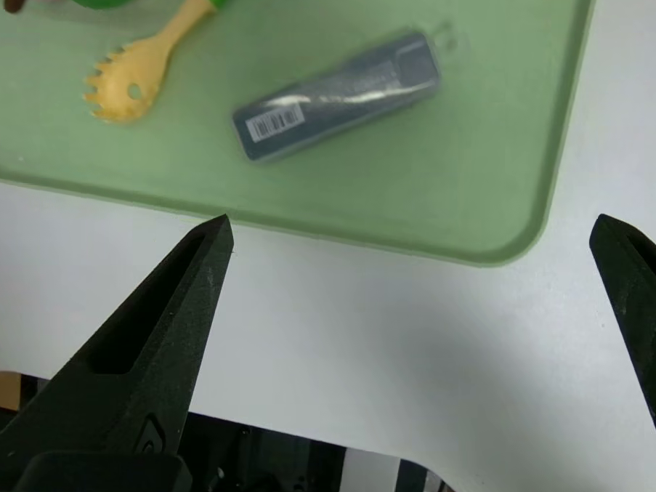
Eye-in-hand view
[INFO] pixel <341, 182> camera range: 29.3 cm.
[INFO] pixel <598, 70> camera range: 25.3 cm.
[INFO] pixel <141, 416> camera range: 7.5 cm.
[INFO] pixel <399, 184> camera range: 28.5 cm.
